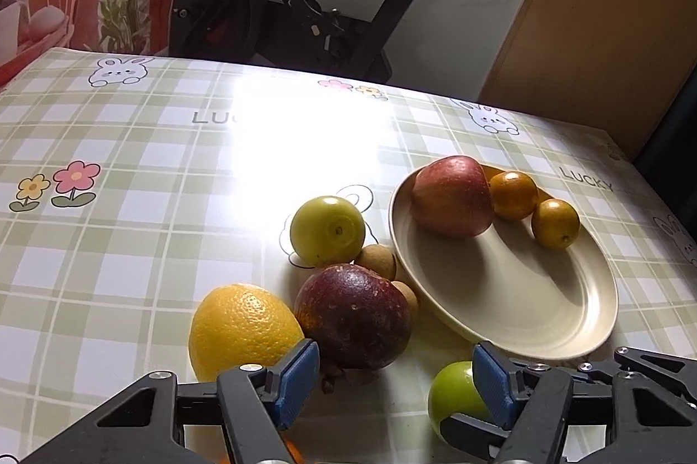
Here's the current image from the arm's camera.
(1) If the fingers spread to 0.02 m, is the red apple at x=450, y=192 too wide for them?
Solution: Yes.
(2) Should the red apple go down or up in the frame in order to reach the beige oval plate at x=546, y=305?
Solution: Down.
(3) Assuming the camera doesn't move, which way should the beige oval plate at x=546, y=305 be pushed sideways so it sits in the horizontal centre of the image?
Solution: Left.
